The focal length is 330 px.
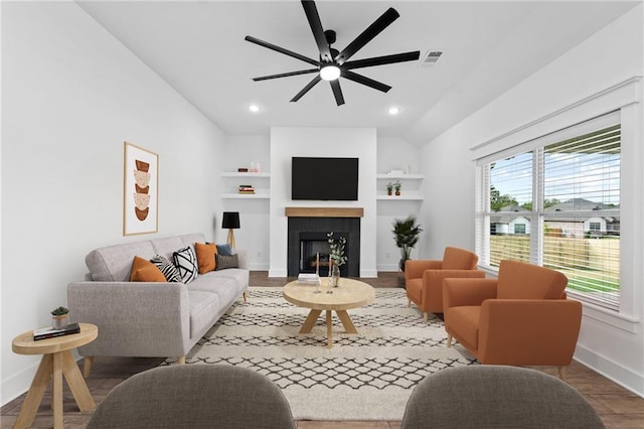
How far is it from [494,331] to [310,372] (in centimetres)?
138

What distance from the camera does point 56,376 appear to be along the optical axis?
1.88 m

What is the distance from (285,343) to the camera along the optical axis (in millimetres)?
3080

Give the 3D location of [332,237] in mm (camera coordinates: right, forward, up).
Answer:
(207, 6434, -444)

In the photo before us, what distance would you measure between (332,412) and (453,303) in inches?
60.8

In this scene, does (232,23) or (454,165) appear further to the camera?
(454,165)

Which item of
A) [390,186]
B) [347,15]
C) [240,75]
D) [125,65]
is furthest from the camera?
[390,186]

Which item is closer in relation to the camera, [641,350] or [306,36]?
[641,350]

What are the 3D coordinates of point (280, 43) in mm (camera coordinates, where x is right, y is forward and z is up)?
(-423, 3328, 1730)

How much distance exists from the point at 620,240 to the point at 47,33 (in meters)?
4.60

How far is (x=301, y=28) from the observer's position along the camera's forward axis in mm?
3037

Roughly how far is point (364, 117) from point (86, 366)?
4976 mm

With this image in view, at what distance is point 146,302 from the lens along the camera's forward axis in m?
2.38

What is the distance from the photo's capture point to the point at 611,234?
2676mm

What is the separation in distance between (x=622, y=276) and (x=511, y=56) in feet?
7.45

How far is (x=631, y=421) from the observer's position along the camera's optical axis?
1.98m

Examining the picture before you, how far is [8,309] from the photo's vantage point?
2180 millimetres

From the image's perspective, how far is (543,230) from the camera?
3475mm

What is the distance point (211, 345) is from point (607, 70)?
13.3 feet

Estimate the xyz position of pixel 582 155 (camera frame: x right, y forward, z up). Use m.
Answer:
(2.34, 2.95, 0.53)

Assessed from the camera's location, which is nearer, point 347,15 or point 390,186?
point 347,15

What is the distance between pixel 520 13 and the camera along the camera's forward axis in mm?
2768

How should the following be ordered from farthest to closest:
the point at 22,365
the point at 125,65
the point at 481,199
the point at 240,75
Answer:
the point at 481,199
the point at 240,75
the point at 125,65
the point at 22,365
